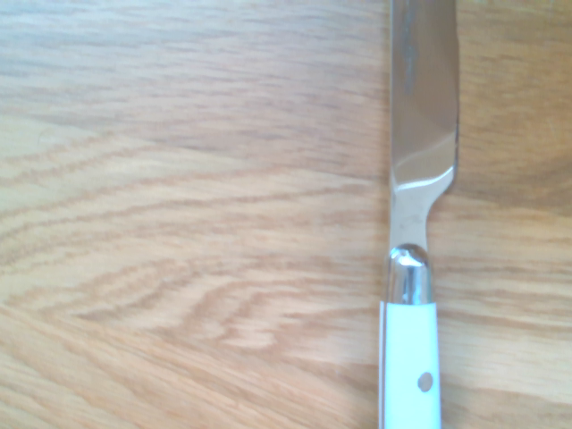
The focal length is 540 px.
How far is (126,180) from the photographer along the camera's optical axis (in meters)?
0.14

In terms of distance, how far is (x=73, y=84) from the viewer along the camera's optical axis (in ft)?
0.45

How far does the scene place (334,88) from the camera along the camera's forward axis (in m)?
0.14

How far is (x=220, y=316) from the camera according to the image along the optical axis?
14.0 centimetres

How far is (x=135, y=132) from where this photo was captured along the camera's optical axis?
0.14 metres

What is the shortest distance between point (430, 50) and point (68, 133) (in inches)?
3.67

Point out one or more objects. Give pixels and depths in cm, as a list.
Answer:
- knife [420,224]: 13.5 cm

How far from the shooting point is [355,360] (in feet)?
0.46

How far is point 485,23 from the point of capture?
0.13 metres

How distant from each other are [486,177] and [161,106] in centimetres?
8.4

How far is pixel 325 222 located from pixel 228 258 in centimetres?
2.7

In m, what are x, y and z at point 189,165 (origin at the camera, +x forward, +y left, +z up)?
(0.138, 0.025, 0.011)

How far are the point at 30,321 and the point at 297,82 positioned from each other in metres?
0.09

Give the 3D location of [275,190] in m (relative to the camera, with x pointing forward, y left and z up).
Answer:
(0.138, 0.003, 0.005)

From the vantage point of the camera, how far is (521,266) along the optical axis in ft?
0.45
